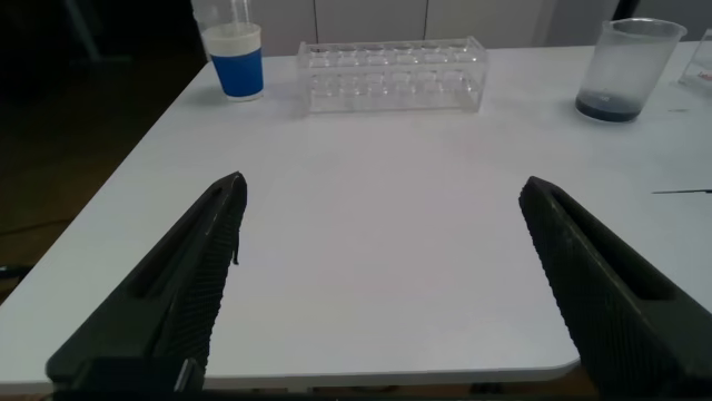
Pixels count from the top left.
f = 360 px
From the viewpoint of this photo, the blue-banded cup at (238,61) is 0.479m away.
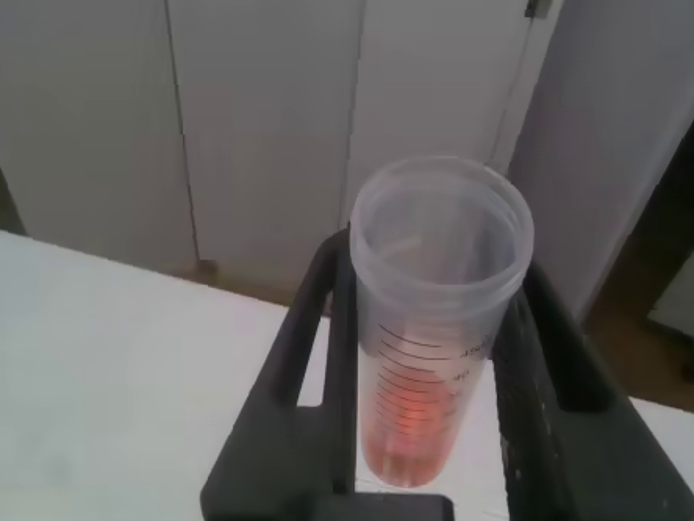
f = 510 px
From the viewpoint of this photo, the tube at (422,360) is 0.105m away.
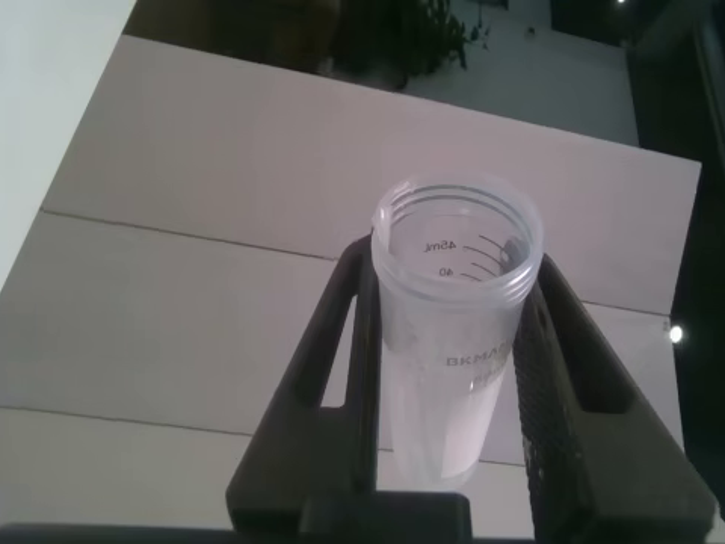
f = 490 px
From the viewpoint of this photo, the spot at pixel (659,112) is 4.052m away.
